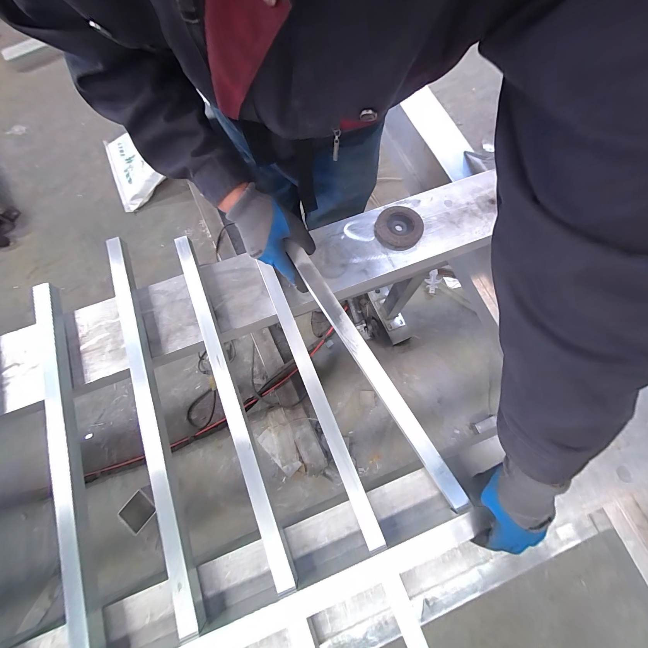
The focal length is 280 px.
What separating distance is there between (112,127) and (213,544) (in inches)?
84.31

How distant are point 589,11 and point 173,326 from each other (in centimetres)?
58.2

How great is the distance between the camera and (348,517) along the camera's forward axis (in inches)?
16.90

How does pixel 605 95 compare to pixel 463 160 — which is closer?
pixel 605 95

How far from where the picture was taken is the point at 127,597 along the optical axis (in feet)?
1.34

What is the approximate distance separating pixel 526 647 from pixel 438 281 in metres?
1.27

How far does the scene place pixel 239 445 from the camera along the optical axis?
0.43 m

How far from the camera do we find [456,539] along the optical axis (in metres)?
0.39

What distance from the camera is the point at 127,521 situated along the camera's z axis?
1.03 metres

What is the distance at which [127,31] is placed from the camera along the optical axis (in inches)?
8.54

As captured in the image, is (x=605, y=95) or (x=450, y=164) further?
(x=450, y=164)

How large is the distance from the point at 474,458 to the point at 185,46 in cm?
61.7

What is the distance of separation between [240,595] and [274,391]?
2.317ft

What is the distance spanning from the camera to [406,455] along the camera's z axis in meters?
1.04

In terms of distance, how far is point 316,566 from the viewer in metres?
0.41

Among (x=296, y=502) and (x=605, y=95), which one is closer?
(x=605, y=95)

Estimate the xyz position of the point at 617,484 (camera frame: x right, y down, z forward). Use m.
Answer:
(0.462, 0.253, 0.433)

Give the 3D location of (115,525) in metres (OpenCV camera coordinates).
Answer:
(-0.762, 0.738, 1.007)

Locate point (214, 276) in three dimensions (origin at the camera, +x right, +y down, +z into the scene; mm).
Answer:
(-219, -95, 548)

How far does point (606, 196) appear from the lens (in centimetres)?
17.6

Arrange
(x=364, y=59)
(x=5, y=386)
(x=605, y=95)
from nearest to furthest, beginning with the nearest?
(x=605, y=95) < (x=364, y=59) < (x=5, y=386)

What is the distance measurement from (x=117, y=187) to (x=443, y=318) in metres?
1.77

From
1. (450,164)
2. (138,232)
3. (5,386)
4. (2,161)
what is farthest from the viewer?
(2,161)
